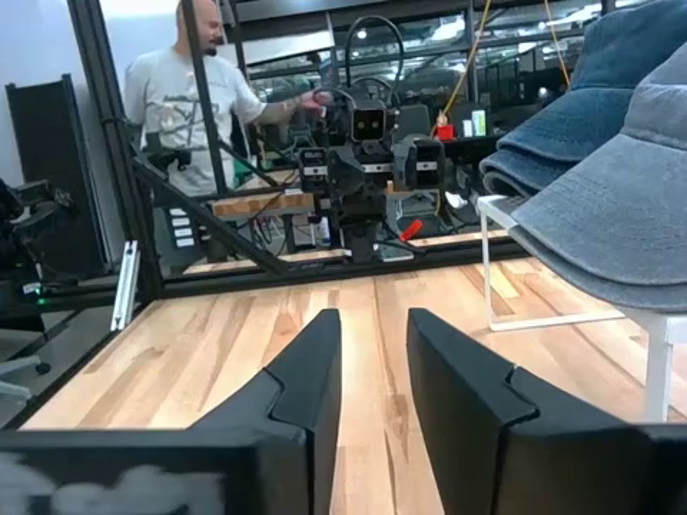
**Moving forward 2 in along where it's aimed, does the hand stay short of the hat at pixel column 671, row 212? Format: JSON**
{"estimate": true}

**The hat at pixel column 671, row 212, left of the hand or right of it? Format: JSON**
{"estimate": "right"}

